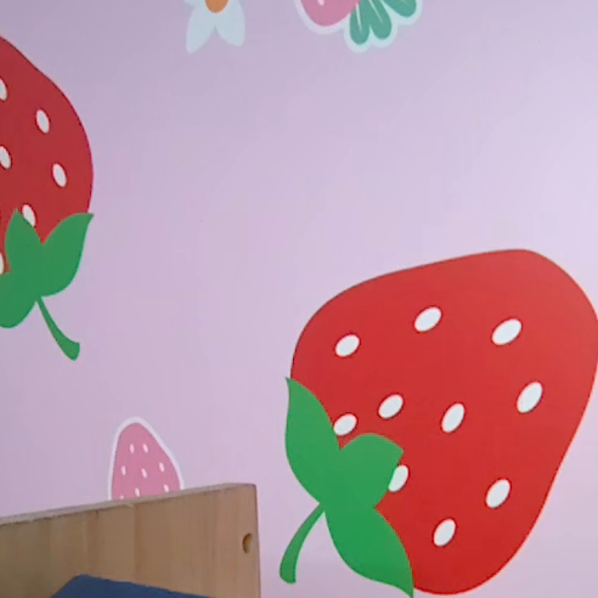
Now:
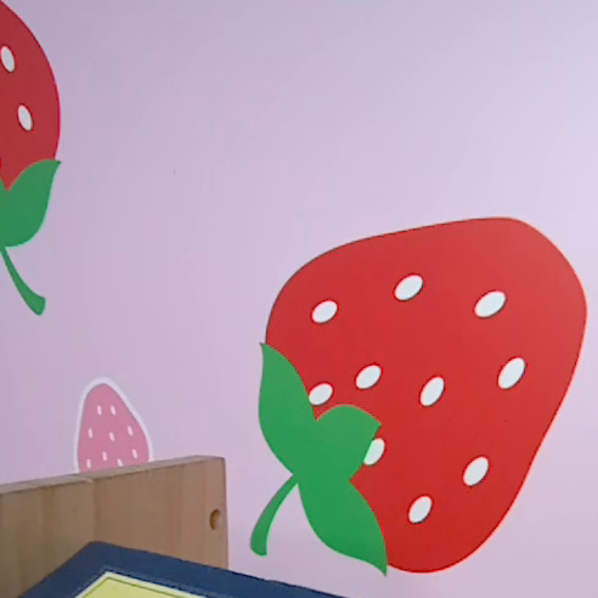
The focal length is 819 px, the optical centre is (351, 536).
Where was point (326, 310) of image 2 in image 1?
[348, 344]
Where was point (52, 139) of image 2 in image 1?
[85, 194]
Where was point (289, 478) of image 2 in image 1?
[316, 506]
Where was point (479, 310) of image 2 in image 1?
[496, 338]
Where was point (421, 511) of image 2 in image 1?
[445, 534]
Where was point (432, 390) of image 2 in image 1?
[453, 417]
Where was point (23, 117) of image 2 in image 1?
[58, 175]
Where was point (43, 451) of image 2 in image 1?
[78, 487]
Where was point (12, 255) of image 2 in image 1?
[48, 305]
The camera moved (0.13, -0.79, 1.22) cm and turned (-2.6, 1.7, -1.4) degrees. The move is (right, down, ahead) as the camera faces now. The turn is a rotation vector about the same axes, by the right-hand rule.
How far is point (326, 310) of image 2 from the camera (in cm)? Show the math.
In image 1: (348, 344)
Lens distortion: small, but non-square pixels can throw off triangulation
Depth by eye ~ 43.8 cm
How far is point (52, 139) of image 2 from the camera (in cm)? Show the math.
In image 1: (85, 194)
Lens distortion: small, but non-square pixels can throw off triangulation
Depth by eye ~ 51.3 cm
